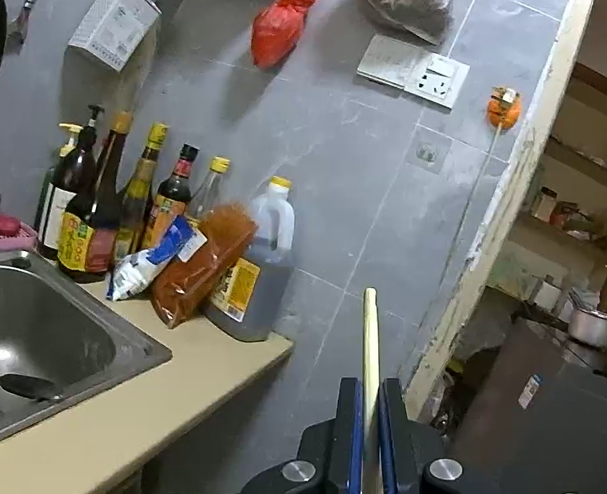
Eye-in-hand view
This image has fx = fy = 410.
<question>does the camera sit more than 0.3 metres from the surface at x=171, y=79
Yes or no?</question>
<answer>yes</answer>
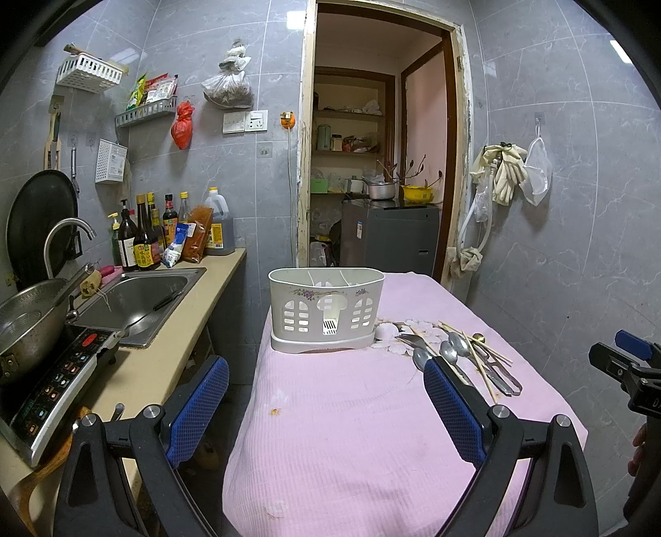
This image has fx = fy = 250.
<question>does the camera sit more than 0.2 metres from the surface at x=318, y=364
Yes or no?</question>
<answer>yes</answer>
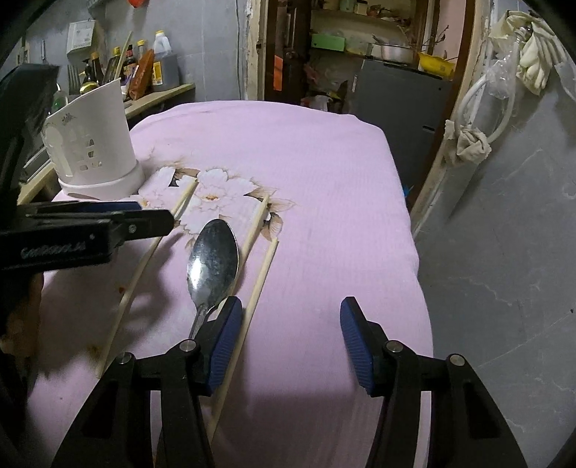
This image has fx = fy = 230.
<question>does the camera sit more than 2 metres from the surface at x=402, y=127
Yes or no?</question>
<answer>no</answer>
